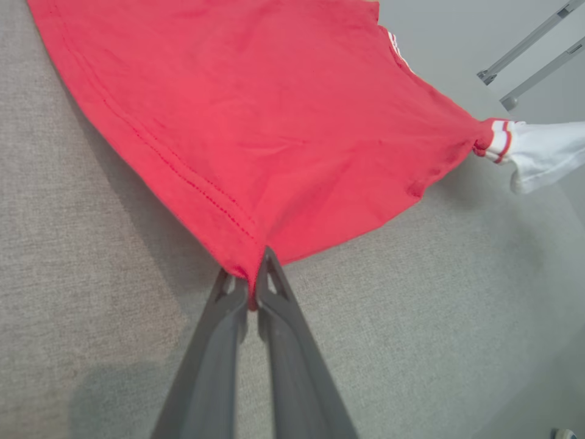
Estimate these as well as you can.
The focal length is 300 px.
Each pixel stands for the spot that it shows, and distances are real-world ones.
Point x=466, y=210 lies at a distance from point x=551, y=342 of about 160 mm.
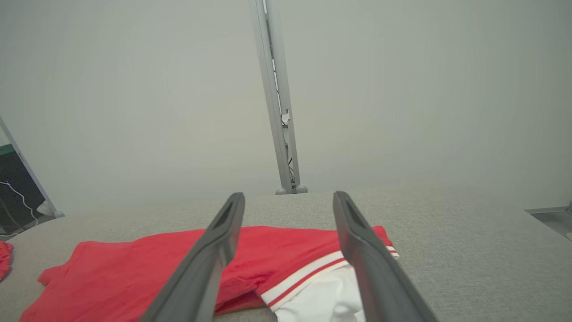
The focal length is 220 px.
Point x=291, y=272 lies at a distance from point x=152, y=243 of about 201 mm.
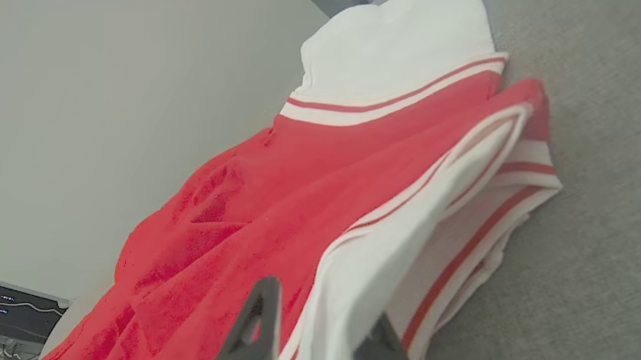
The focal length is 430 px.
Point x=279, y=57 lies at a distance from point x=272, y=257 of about 492 mm.
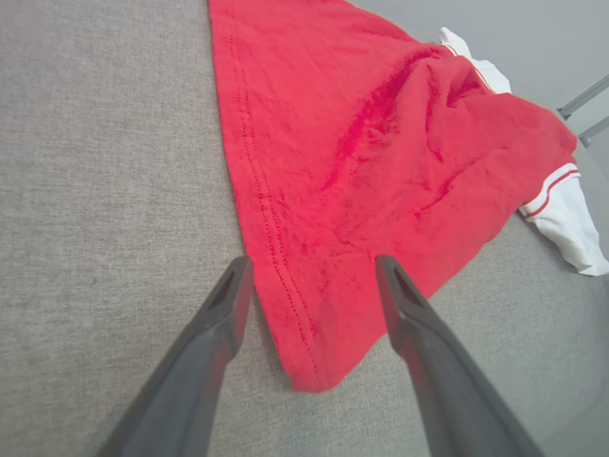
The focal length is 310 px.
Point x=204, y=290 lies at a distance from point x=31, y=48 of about 144 mm.
